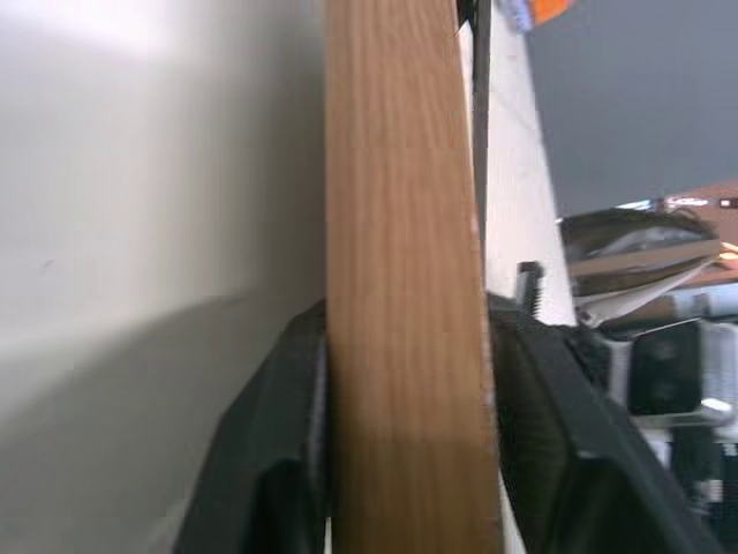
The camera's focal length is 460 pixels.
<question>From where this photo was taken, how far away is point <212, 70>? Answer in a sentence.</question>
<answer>It's 11.4 centimetres away.</answer>
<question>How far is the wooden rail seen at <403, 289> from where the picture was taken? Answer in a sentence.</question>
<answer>The wooden rail seen at <403, 289> sits about 7.0 centimetres away.</answer>
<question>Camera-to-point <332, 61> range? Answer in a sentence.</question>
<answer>It's 8.6 centimetres away.</answer>
